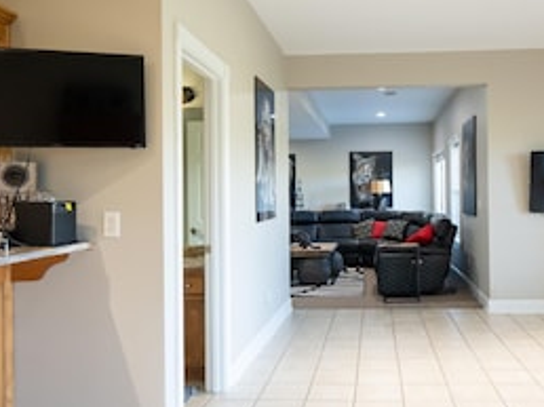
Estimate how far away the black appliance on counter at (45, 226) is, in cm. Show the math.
Endpoints: (14, 223), (77, 223)
Physical size ~ 26.7 cm
Size in pixels = 77 - 14 = 63 px
Focal length ~ 590 px
Depth = focal length * physical size / size in pixels = 590 * 26.7 / 63 = 250.0 cm
